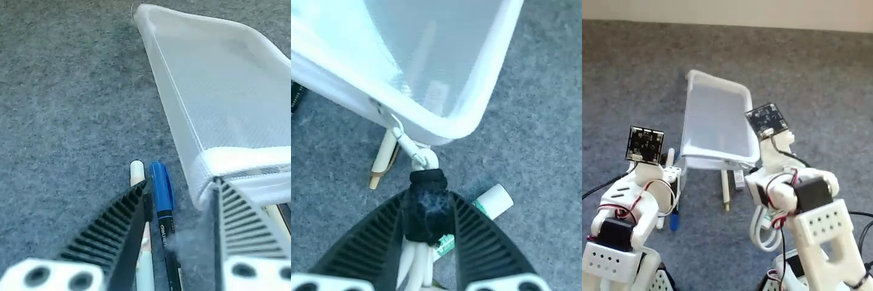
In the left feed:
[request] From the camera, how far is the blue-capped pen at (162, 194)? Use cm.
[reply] ~21.3 cm
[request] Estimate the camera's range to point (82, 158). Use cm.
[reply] ~24.6 cm
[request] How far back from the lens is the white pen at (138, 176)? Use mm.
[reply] ~223 mm
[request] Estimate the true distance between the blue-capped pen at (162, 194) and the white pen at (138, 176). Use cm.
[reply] ~2.5 cm
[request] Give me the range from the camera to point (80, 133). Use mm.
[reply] ~258 mm
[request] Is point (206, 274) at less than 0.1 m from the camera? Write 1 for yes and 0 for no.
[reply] 0
